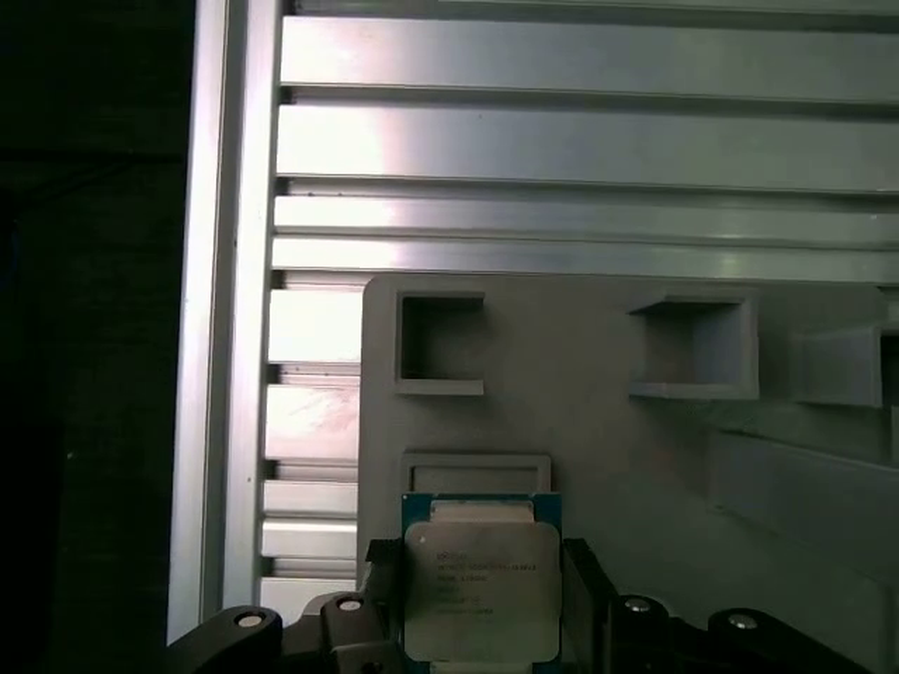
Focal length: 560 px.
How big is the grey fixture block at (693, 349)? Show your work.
Real span ~ 3.7 cm
Endpoints: (693, 291), (693, 398)
Span in pixels = 398 - 291 = 107 px
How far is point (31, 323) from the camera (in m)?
1.068
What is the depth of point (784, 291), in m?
0.230
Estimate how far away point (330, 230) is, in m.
0.238
